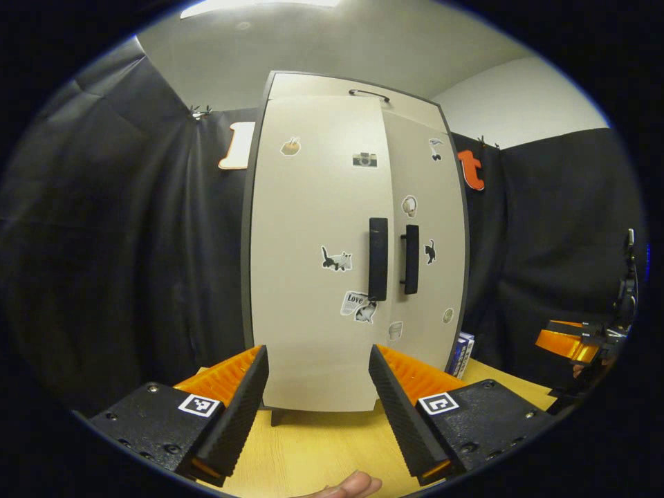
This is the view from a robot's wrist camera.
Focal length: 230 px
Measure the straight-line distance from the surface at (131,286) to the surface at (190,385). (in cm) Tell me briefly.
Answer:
Around 66.6 cm, point to point.
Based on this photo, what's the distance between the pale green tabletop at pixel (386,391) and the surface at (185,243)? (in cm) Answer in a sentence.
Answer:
I'd need a view that shows the pale green tabletop, and this one doesn't.
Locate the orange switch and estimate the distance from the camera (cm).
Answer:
This photo doesn't show any orange switch.
